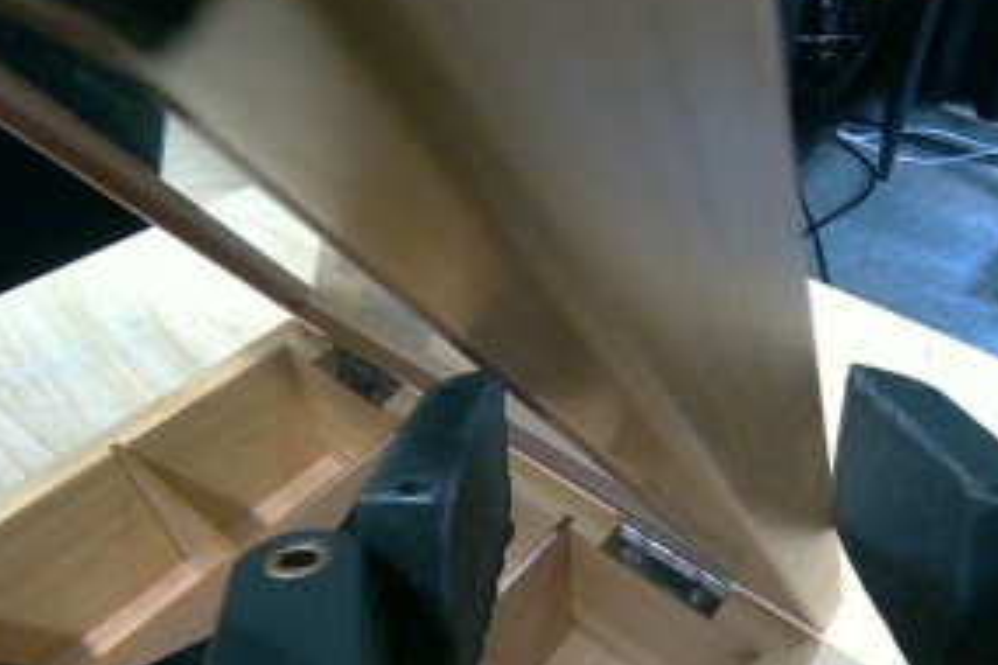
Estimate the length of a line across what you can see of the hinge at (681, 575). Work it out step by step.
Physical size ~ 3.6 cm
Endpoints: (614, 533), (721, 600)
Size in pixels = sqrt((721 - 614)**2 + (600 - 533)**2) = 126 px
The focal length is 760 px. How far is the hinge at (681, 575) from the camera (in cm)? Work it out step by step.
Distance = focal length * physical size / size in pixels = 760 * 3.6 / 126 = 21.7 cm
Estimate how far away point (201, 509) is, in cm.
28.8
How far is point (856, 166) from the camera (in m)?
1.785
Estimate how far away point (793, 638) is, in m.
0.202
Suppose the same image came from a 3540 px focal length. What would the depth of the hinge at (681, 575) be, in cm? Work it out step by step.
Distance = focal length * physical size / size in pixels = 3540 * 3.6 / 126 = 101.1 cm
